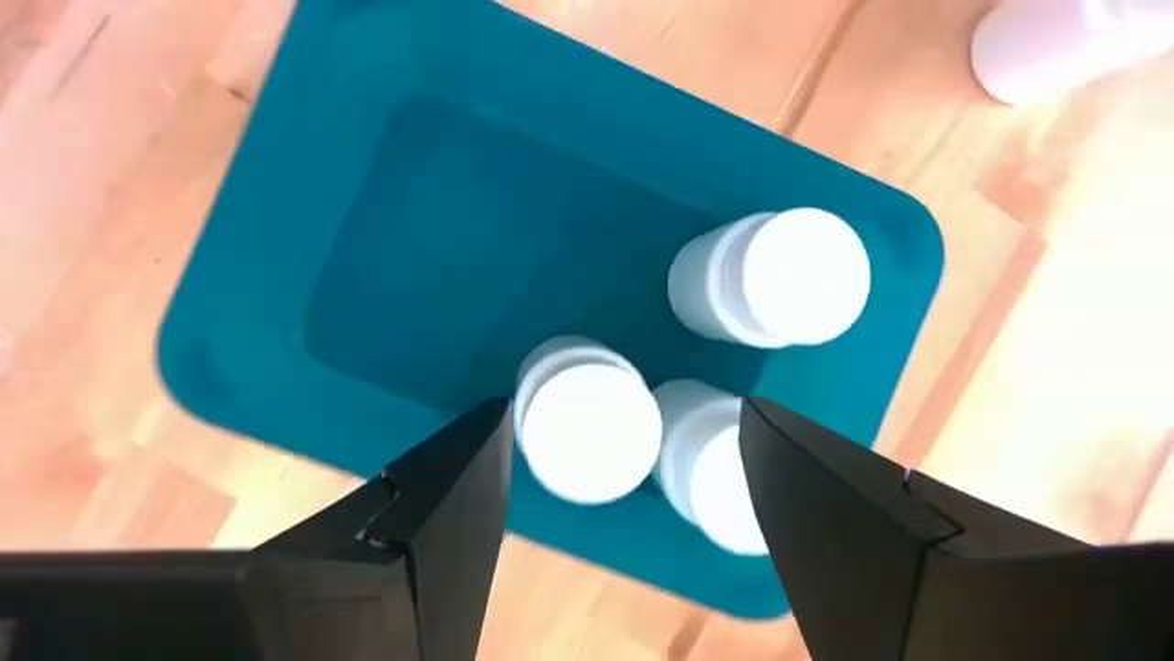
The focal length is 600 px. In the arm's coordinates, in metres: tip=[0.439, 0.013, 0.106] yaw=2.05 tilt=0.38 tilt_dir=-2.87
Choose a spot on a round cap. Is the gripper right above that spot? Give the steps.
Round cap: at (589, 434)
Going straight down, the gripper lands at: (612, 402)
Gap right in the picture ≈ -0.005 m
Gap up in the picture ≈ -0.008 m
Picture right, in the arm's axes = (cos(yaw), sin(yaw)) = (cos(2.05), sin(2.05)) = (-0.461, 0.887)
Picture up, in the arm's axes = (-sin(yaw), cos(yaw)) = (-0.887, -0.461)
Move = gap right · picture right + gap up · picture up = -0.005 · (-0.461, 0.887) + (-0.008) · (-0.887, -0.461) = (0.009, -0.001) m
Target = tip + move = (0.439, 0.013) + (0.009, -0.001) = (0.448, 0.012) m
Distance to move = √(0.009² + (-0.001)²) = 0.009 m
Lined up (within 0.02 m)? 0.009 < 0.02, so yes
